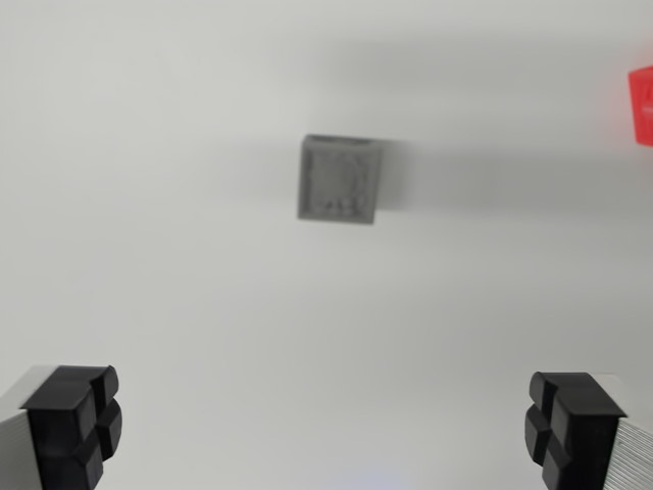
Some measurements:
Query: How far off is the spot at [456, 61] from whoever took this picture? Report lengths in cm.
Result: ~37.6cm
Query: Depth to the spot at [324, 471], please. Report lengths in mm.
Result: ~484mm
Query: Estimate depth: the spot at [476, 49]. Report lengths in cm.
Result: ~37.4cm
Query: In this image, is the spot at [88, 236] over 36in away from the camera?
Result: no
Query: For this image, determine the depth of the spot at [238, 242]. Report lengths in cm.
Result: ~42.0cm
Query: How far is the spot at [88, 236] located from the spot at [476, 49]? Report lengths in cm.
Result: ~33.3cm
